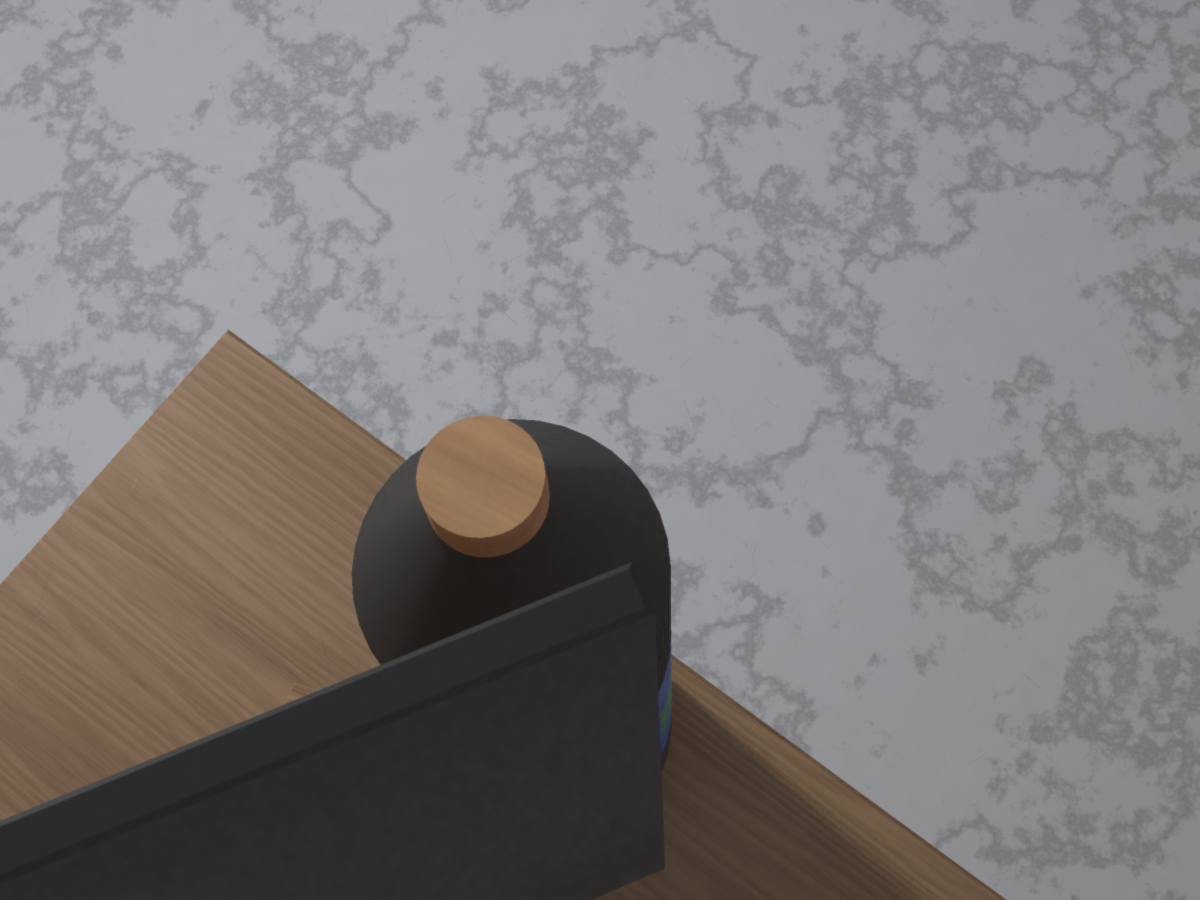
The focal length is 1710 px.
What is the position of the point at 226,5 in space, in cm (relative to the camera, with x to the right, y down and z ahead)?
(-40.5, -48.2, 185.9)

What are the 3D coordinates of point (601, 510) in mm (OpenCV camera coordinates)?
(0, 16, 442)

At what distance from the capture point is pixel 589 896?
52.1 cm

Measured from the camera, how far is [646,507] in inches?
18.46

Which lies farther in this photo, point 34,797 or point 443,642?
point 34,797

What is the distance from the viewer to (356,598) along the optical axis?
1.535 ft

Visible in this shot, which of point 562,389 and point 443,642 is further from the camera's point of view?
point 562,389

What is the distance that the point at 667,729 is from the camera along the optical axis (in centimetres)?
63.4

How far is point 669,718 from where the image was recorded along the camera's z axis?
630 mm

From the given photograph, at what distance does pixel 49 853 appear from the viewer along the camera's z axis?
0.740ft

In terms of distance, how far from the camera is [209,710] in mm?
698

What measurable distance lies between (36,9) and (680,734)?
147.0 centimetres

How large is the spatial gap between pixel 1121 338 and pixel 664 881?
116.2cm

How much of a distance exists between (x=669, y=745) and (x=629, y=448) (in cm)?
99.2

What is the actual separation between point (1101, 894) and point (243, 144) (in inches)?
44.12

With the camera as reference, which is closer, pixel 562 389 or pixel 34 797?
pixel 34 797

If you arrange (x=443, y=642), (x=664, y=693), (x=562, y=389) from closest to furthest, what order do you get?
(x=443, y=642)
(x=664, y=693)
(x=562, y=389)

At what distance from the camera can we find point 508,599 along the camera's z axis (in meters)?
0.423

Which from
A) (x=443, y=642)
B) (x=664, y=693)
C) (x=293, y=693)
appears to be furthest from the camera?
(x=293, y=693)

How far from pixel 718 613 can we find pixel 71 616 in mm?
957

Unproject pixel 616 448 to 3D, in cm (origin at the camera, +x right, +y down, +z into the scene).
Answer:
(1.6, -0.1, 166.8)

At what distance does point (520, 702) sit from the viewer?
0.822ft
